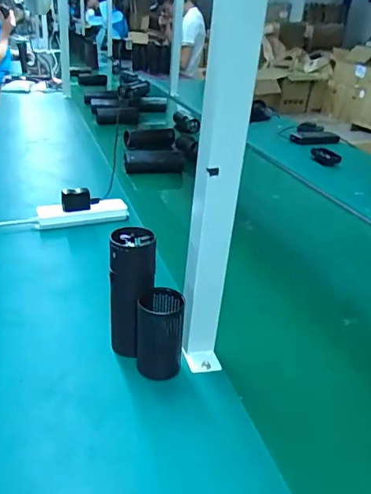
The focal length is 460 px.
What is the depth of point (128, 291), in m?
0.553
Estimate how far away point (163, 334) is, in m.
0.531
